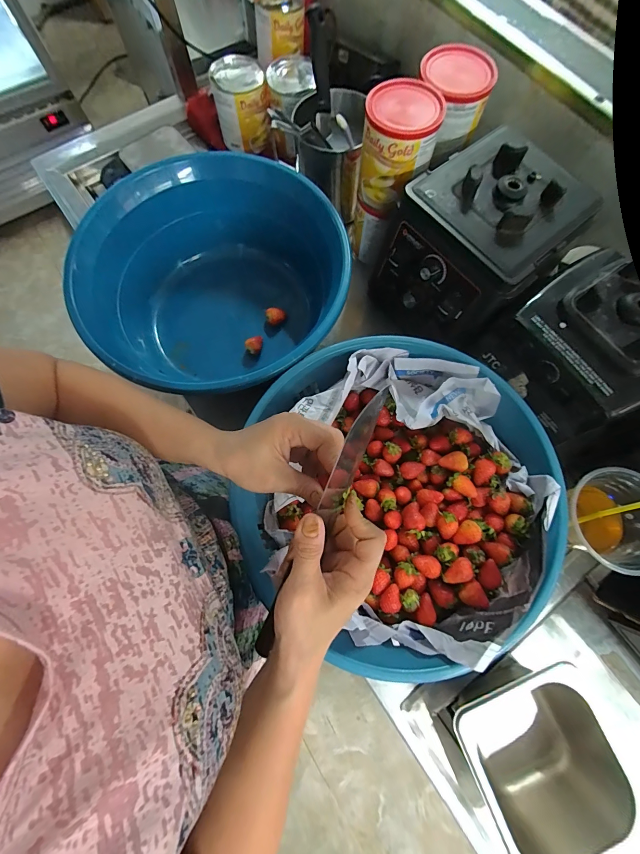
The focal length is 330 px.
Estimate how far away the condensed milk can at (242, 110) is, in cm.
63.4
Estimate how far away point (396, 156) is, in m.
0.419
